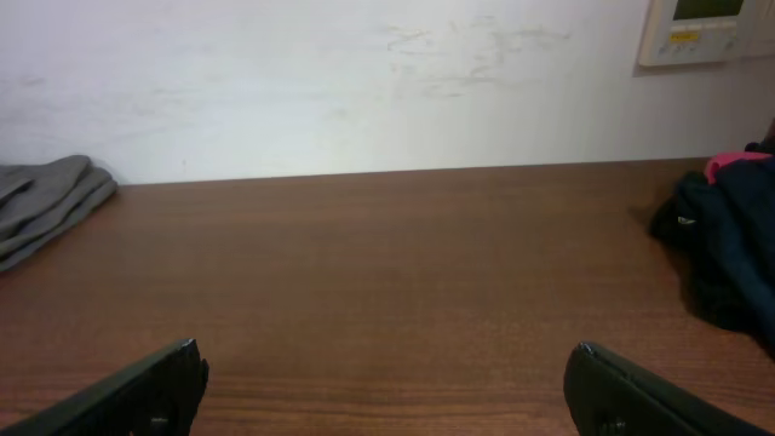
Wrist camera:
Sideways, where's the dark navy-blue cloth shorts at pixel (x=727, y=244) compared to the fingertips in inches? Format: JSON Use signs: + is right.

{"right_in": 12.0}

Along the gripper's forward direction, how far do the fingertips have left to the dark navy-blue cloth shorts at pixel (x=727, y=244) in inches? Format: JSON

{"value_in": 9.3}

